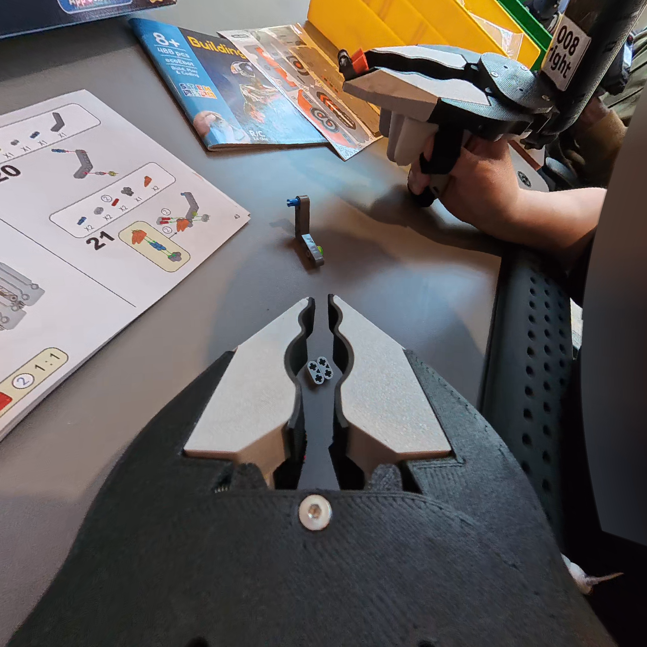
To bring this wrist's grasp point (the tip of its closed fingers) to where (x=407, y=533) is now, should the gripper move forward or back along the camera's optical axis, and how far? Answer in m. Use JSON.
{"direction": "back", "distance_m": 0.106}

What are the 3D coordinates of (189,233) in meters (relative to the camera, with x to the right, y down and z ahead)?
(-0.084, -0.056, 0.170)

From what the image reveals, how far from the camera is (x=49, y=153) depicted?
15.0 cm

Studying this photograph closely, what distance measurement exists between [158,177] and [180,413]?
0.17m

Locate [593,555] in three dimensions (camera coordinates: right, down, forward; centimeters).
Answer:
(19.3, 16.6, 19.4)

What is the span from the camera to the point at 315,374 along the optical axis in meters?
0.17

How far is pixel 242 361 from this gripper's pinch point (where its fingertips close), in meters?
0.07

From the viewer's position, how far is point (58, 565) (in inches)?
3.97

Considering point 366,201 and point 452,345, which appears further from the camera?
point 366,201

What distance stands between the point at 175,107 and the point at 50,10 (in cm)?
6.8

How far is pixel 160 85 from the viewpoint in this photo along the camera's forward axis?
0.20 meters

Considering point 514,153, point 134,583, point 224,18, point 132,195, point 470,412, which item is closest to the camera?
point 134,583

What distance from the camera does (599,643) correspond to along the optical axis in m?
0.04

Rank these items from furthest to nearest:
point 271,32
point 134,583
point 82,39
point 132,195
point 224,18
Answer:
point 271,32 > point 224,18 > point 82,39 > point 132,195 > point 134,583

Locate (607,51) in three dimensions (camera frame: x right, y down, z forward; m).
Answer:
(0.188, -0.180, 0.180)

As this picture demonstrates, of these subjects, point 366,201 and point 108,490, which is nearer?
point 108,490

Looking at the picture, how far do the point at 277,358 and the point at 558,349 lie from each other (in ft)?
1.03

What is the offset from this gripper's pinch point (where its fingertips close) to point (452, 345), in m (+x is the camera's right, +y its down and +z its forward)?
(0.115, 0.034, 0.088)

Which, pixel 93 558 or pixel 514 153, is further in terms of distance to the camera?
pixel 514 153

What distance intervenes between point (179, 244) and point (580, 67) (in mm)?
296

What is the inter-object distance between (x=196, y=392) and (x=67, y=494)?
3.35 inches

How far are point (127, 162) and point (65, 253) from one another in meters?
0.07

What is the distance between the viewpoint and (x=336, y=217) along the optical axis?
0.24 m

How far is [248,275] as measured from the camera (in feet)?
0.59

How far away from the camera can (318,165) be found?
0.826 ft

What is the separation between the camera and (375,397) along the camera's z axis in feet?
0.26

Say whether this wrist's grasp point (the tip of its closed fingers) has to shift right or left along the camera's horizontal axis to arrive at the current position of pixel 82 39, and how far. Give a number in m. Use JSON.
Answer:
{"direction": "left", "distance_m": 0.167}
